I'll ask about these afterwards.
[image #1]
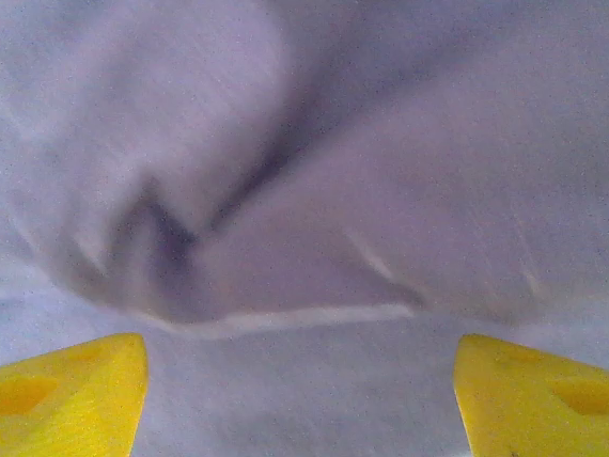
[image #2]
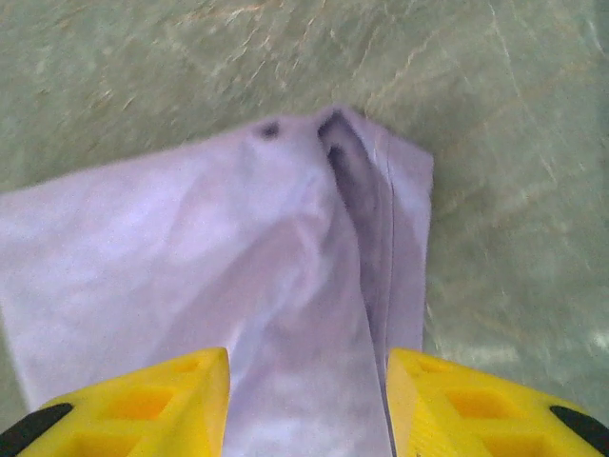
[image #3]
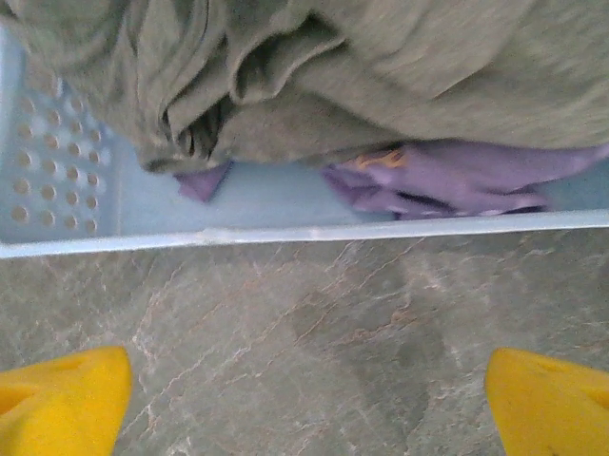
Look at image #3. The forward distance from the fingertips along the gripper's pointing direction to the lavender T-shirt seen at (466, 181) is 0.07 meters.
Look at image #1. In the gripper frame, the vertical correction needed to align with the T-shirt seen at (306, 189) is 0.03 meters up.
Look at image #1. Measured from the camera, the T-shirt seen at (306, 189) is 0.10 meters away.
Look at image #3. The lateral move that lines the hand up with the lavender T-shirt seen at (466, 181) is 0.06 meters right.
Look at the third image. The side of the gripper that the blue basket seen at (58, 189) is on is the left.
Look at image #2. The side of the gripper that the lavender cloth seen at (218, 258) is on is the left.
